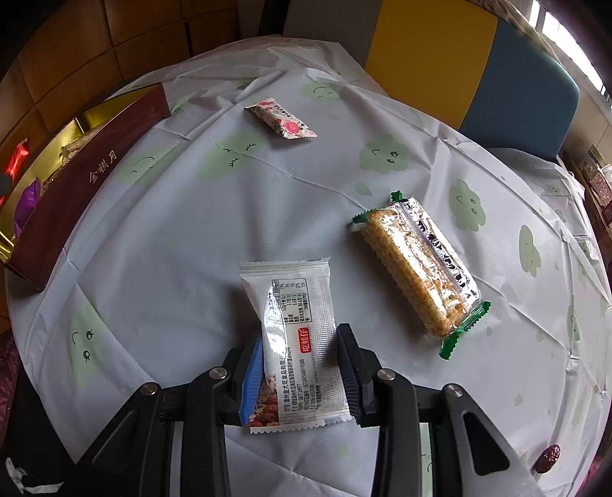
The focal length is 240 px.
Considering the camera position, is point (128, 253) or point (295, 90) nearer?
point (128, 253)

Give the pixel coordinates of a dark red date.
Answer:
(547, 457)

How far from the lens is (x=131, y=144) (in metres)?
0.184

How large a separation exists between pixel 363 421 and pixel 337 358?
4.4cm

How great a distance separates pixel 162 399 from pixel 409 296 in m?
0.132

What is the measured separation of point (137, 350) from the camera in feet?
0.353

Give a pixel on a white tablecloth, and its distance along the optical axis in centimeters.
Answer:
(191,229), 14.4 centimeters

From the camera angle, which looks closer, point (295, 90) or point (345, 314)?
point (345, 314)

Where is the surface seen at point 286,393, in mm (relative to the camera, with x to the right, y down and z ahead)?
(-7, 60, 101)

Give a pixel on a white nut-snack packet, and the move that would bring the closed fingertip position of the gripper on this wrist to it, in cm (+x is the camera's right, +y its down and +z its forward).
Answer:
(291, 302), offset (-0.6, -2.0, -1.7)

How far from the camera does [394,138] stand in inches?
7.72

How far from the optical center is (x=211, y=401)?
0.062 metres

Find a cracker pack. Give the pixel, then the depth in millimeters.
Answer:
(417, 268), 122 millimeters

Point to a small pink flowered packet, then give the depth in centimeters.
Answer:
[281, 124], 17.6 centimeters

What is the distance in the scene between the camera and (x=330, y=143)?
0.188 meters

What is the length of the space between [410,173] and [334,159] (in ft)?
0.223

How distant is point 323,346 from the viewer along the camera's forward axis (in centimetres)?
10.8

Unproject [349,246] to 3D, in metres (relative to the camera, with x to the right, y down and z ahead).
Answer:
(0.030, -0.013, 0.144)

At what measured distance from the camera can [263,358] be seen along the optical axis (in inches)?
4.06

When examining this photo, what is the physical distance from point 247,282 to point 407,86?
0.815 metres

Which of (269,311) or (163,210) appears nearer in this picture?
(269,311)

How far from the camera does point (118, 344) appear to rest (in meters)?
0.107
